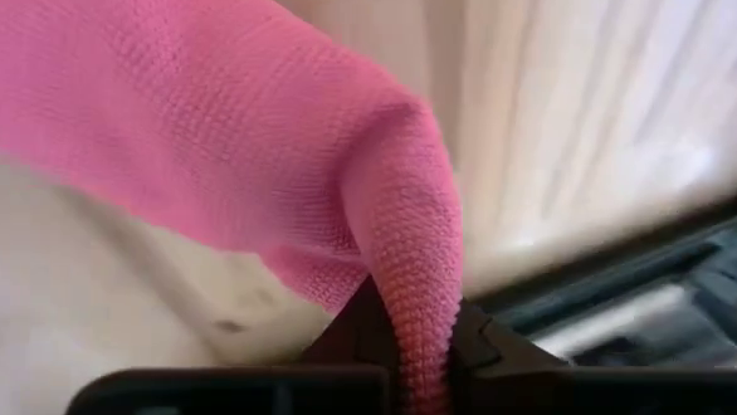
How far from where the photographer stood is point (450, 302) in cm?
7.8

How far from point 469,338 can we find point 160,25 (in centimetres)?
9.1

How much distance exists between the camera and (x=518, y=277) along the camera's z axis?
0.28 m

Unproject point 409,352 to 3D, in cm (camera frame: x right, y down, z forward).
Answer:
(0.7, 2.5, 6.8)

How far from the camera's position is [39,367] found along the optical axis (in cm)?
17.9

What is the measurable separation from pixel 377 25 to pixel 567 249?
0.21 m

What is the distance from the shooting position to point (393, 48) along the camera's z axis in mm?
143

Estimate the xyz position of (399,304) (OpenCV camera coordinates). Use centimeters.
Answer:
(0.6, 1.9, 7.9)

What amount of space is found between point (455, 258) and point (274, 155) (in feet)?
0.16

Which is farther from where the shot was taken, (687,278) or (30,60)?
(687,278)

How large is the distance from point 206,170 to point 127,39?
3.2 cm

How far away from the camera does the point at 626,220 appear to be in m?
0.28

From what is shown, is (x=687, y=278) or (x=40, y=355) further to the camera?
(x=687, y=278)

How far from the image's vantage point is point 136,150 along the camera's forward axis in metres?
0.10

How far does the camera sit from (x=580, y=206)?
25.0 cm

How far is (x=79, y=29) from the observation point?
8.7cm

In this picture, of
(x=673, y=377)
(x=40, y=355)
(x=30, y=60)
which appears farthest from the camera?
(x=40, y=355)

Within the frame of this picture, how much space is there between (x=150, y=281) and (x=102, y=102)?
0.10m

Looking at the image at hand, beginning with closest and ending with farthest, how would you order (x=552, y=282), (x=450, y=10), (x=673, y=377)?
(x=673, y=377) → (x=450, y=10) → (x=552, y=282)

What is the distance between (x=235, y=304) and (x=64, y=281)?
0.07 meters

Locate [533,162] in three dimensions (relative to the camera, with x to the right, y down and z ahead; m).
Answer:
(0.085, -0.023, 0.209)

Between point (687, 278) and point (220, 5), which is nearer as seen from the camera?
point (220, 5)

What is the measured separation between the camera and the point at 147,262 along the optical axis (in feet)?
0.54
